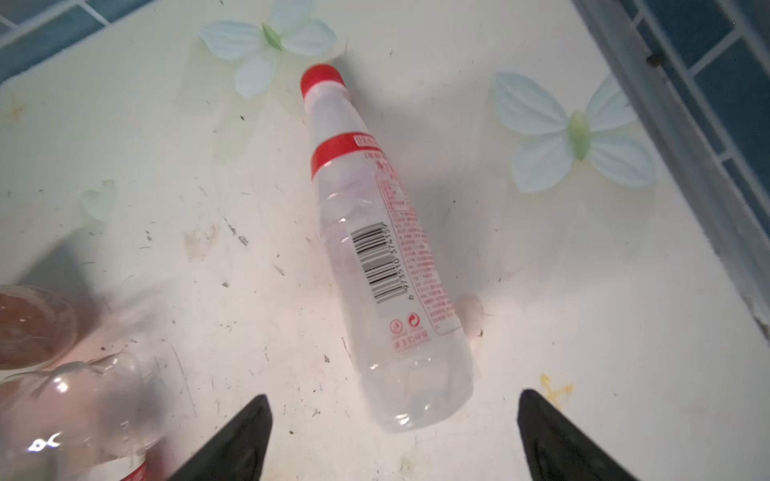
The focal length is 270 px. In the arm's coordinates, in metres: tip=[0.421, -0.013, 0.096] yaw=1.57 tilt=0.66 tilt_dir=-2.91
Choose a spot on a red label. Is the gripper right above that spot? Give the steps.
Red label: pixel (349, 142)
Where the gripper would land: (400, 382)
Gap right in the picture: about -0.030 m
Gap up in the picture: about 0.119 m
Picture right, in the arm's axes = (cos(yaw), sin(yaw)) = (cos(1.57), sin(1.57)) = (0.001, 1.000)
Picture up, in the arm's axes = (-sin(yaw), cos(yaw)) = (-1.000, 0.001)
Move = gap right * picture right + gap up * picture up = -0.030 * (0.001, 1.000) + 0.119 * (-1.000, 0.001) = (-0.119, -0.030) m
New position = tip + move = (0.421, -0.013) + (-0.119, -0.030) = (0.302, -0.043) m
Length of the move = sqrt((-0.119)^2 + (-0.030)^2) = 0.123 m
Lined up (within 0.02 m)? 0.123 >= 0.02, so no
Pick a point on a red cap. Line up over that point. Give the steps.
Red cap: pixel (322, 72)
Where the gripper would land: (400, 382)
Gap right in the picture: about -0.053 m
Gap up in the picture: about 0.174 m
Picture right, in the arm's axes = (cos(yaw), sin(yaw)) = (cos(1.57), sin(1.57)) = (0.001, 1.000)
Picture up, in the arm's axes = (-sin(yaw), cos(yaw)) = (-1.000, 0.001)
Move = gap right * picture right + gap up * picture up = -0.053 * (0.001, 1.000) + 0.174 * (-1.000, 0.001) = (-0.174, -0.053) m
New position = tip + move = (0.421, -0.013) + (-0.174, -0.053) = (0.247, -0.066) m
Length of the move = sqrt((-0.174)^2 + (-0.053)^2) = 0.182 m
Lined up already (within 0.02 m)? 0.182 >= 0.02, so no
